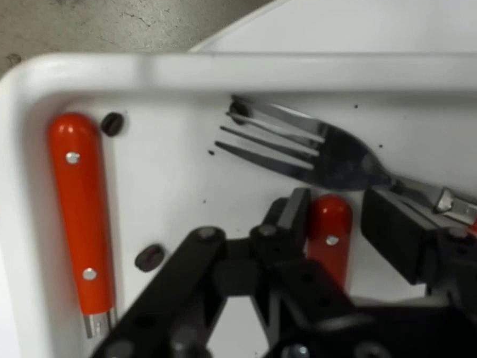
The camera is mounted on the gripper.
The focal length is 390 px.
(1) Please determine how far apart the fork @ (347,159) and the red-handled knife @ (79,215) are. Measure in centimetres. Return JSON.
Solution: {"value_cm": 10.6}
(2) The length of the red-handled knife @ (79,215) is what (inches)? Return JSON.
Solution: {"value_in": 3.3}
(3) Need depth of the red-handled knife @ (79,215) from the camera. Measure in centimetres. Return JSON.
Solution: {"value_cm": 15.0}
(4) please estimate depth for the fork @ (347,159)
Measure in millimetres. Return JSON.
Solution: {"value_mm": 153}
